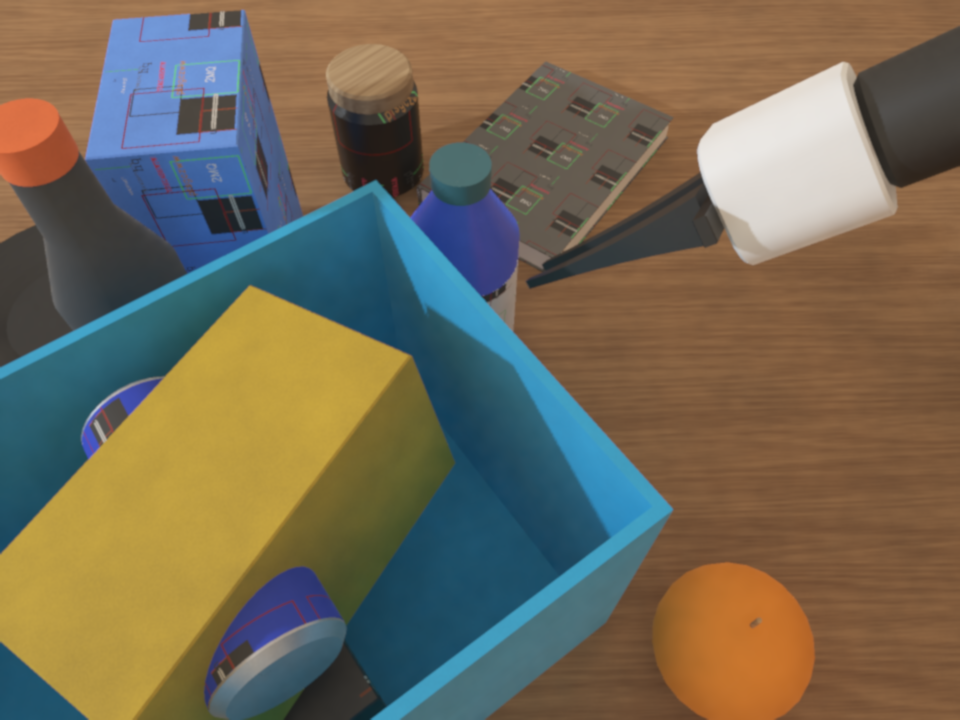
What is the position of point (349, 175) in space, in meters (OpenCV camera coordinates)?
(-0.097, -0.137, 0.565)

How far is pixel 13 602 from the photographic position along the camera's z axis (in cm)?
26.1

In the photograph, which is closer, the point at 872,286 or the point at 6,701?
the point at 6,701

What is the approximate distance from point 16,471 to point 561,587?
25.1cm

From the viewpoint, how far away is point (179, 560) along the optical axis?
0.853ft

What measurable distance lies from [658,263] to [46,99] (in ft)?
1.716

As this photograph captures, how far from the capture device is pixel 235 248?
0.419 m

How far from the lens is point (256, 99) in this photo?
1.380 ft

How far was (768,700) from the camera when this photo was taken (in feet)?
1.123

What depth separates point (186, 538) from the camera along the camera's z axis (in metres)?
0.265

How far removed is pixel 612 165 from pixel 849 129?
0.302 meters

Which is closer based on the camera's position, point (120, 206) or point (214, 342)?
point (214, 342)

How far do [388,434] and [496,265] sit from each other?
0.131 meters

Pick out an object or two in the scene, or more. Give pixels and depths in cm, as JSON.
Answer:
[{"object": "book", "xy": [563, 156], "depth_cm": 57.6}, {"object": "jar", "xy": [376, 118], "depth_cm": 51.3}]

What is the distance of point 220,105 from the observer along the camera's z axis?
1.226 feet

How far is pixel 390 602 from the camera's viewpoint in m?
0.418

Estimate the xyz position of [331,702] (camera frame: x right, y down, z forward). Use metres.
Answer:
(-0.063, 0.145, 0.324)

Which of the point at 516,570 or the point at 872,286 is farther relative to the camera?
the point at 872,286
